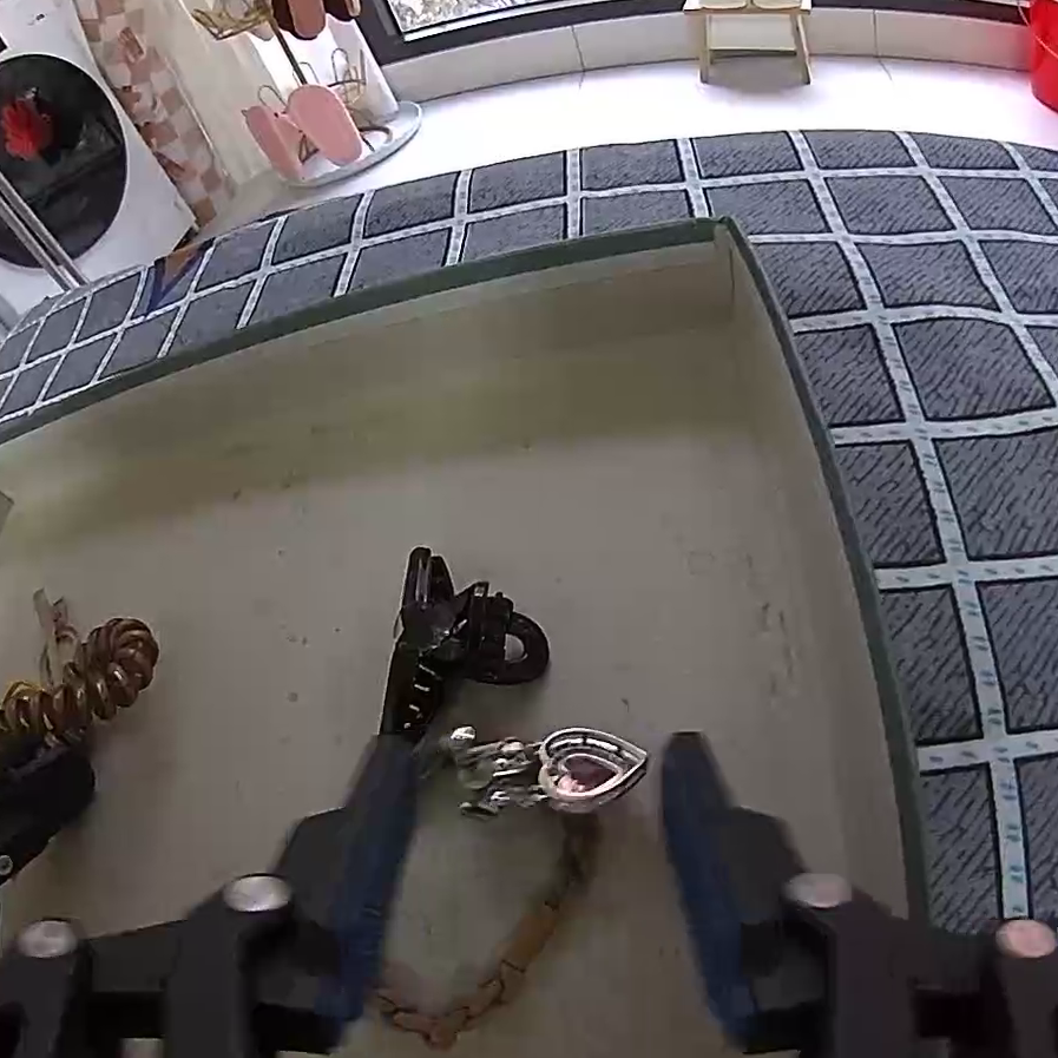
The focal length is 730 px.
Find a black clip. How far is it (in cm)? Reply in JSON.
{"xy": [449, 633], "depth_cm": 13.6}
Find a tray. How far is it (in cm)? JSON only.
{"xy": [587, 426], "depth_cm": 17.5}
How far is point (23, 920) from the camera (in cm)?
14.6
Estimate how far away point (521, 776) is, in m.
0.131
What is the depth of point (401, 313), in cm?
17.8
